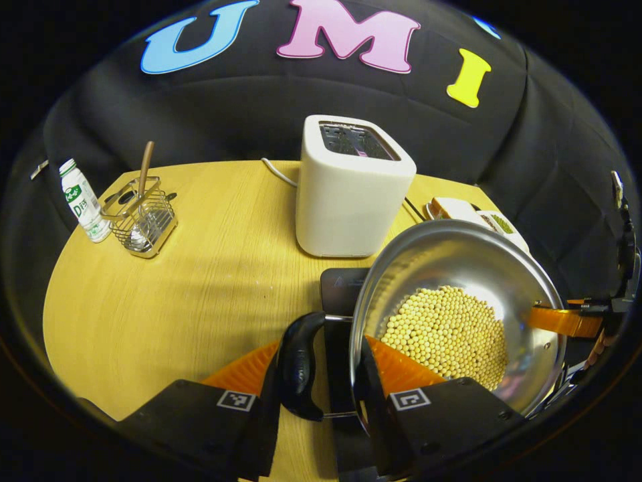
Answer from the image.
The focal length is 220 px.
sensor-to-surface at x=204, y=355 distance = 18.6 cm
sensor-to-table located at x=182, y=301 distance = 22.8 cm
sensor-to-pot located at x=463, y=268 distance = 21.3 cm
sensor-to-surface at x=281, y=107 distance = 45.1 cm
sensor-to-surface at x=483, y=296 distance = 20.8 cm
